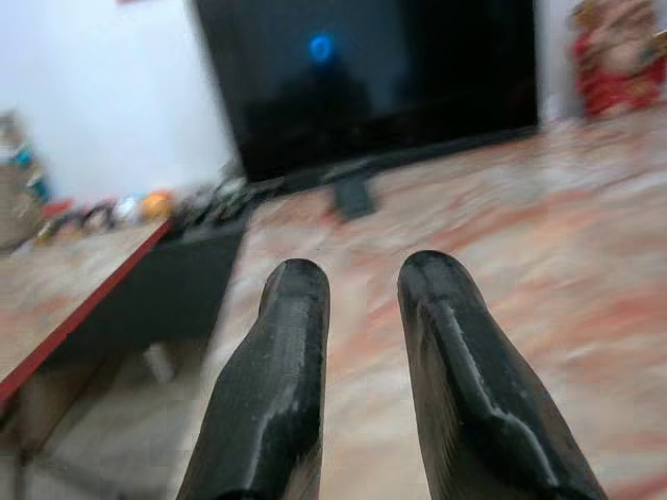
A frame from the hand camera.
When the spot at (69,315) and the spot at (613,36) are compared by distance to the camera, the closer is the spot at (69,315).
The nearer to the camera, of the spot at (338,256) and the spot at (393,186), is the spot at (338,256).
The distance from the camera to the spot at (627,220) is 463 mm.
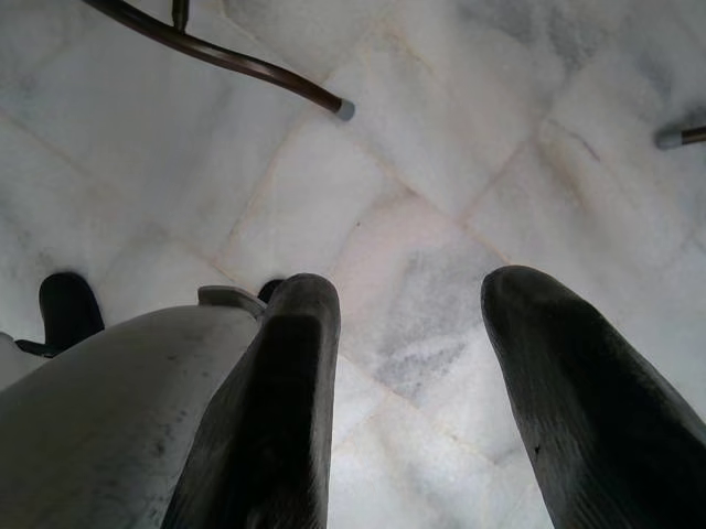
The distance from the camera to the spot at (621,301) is 662 mm.
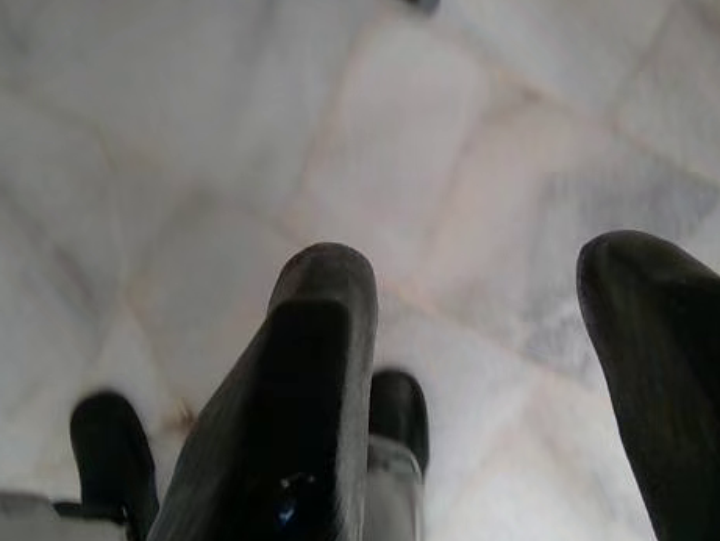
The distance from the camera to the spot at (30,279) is 683 mm.
